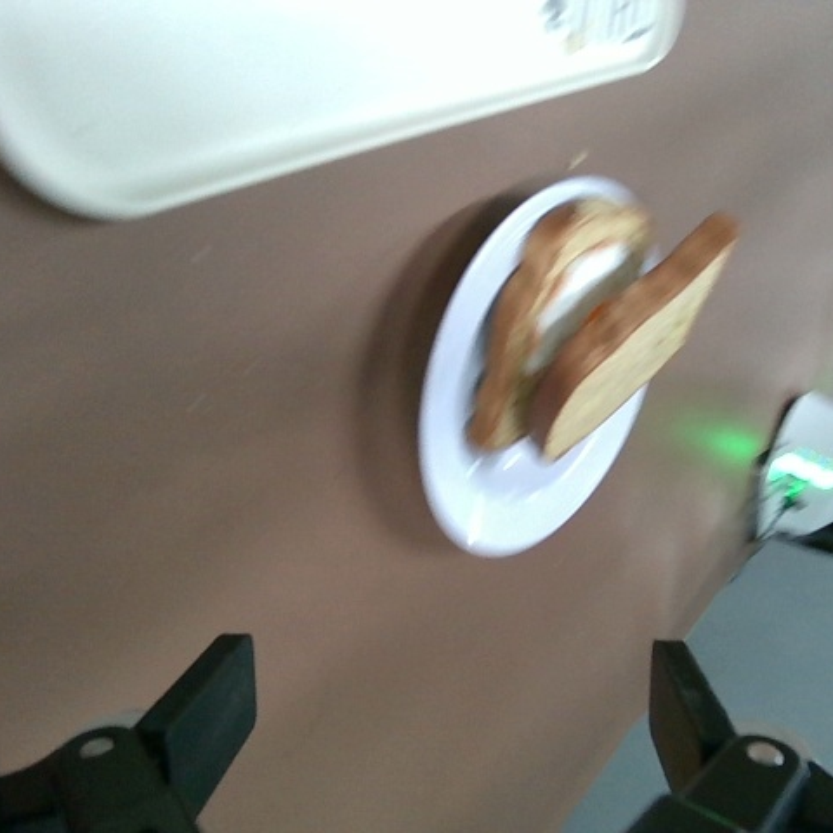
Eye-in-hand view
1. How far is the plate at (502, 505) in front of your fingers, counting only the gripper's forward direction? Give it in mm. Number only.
236
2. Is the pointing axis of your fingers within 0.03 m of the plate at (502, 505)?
Yes
